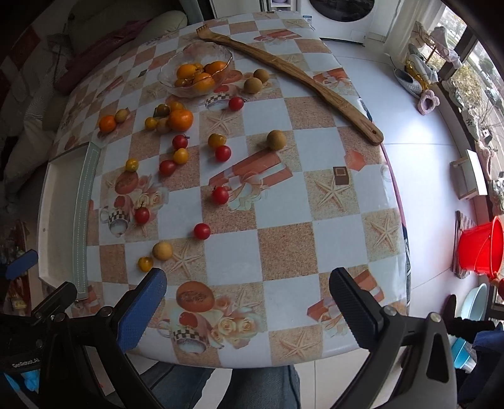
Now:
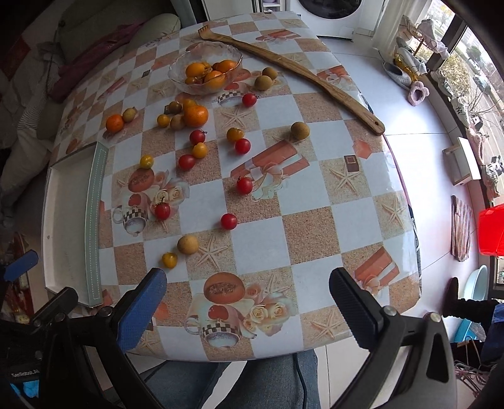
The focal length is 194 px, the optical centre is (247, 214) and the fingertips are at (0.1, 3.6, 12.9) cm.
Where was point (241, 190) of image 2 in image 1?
[217, 199]
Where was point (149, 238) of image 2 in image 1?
[130, 240]
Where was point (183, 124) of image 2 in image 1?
[168, 128]
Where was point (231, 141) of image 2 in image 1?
[212, 147]
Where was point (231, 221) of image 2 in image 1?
[203, 231]
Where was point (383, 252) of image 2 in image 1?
[367, 275]
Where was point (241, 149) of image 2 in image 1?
[220, 157]
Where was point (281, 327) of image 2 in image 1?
[248, 342]
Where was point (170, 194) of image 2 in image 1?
[151, 199]
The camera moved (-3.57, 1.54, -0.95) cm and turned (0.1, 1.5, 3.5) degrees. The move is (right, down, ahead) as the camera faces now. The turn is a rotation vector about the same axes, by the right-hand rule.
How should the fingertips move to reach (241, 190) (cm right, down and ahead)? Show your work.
Match in image 1: (217, 199)
Lens distortion: small
Corrected for the turn = (217, 199) rotated by (-0.1, -1.5, -3.5) degrees = (211, 201)
Shift in x = 211 − 241 = -30 px
Pixels from centre = 211 − 247 = -36 px
Depth = (focal length × move right − pixels from centre × move ahead) ÷ shift = (194 × (-3.57) − (-36) × (-0.95)) ÷ (-30) = (-692.58 − 34.2) ÷ (-30) = -726.78 ÷ (-30) = 24.2 cm
Right of the camera = (x − centre x) × depth ÷ focal length = (241 − 247) × 24.2 ÷ 194 = -0.7 cm
Down from the camera = (y − centre y) × depth ÷ focal length = (190 − 214) × 24.2 ÷ 194 = -3.0 cm
From the fingertips = (right, down, depth) − fingertips = (-0.7, -3.0, 24.2) − (0.1, 3.6, 12.9) = (-0.8, -6.6, 11.3) cm
If I closed now, would that point be between the fingertips? no
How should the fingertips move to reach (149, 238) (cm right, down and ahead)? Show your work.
Match in image 1: (130, 240)
Lens distortion: too large to triangulate
Depth by eye ≈ 25.0 cm
Right of the camera ≈ -13.9 cm
Down from the camera ≈ 3.3 cm
From the fingertips = (right, down, depth) − fingertips = (-13.9, 3.3, 25.0) − (0.1, 3.6, 12.9) = (-14.0, -0.3, 12.1) cm
If I closed now, would that point be between the fingertips? no
